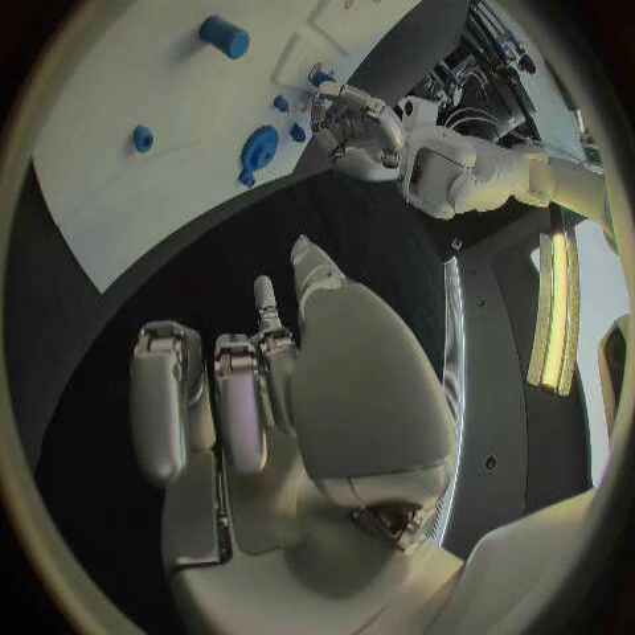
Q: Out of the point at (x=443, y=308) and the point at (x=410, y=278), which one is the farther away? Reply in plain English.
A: My answer is the point at (x=443, y=308).
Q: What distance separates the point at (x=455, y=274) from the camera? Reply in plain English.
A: It's about 2.09m away.
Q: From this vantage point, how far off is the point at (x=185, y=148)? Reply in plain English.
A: 0.12m or so.
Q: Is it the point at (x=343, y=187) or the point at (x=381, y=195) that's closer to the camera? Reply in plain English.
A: The point at (x=343, y=187) is nearer the lens.
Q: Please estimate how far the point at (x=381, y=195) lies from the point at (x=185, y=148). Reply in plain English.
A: It comes to 1.82m.
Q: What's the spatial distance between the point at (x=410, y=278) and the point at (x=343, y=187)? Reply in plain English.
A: Somewhere around 0.86m.
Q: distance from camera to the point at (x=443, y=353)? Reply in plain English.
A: Around 1.55m.
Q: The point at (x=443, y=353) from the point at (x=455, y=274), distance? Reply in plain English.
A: approx 1.21m
